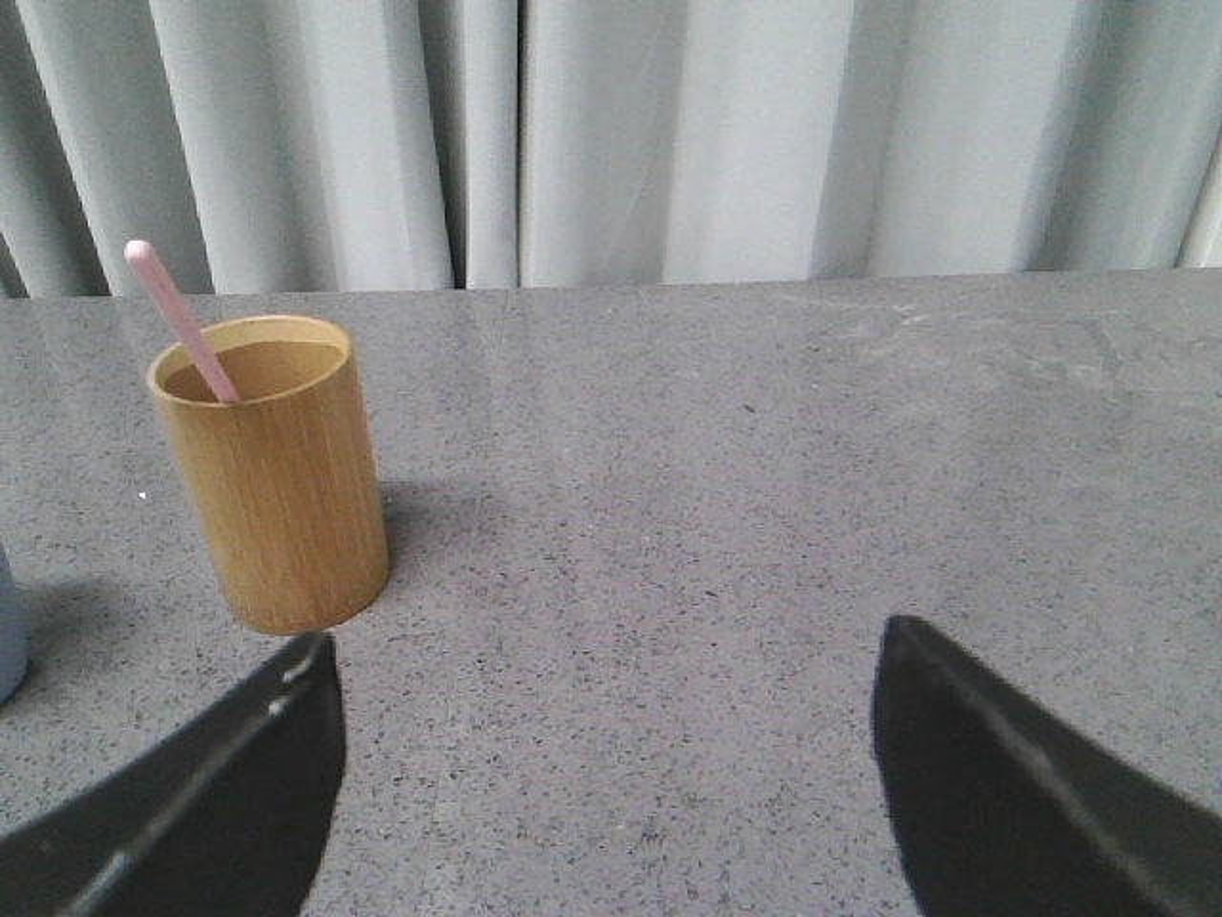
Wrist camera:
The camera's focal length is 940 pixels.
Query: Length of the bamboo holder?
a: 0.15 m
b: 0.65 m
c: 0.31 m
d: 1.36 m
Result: a
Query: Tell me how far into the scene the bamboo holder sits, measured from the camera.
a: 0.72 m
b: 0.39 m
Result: b
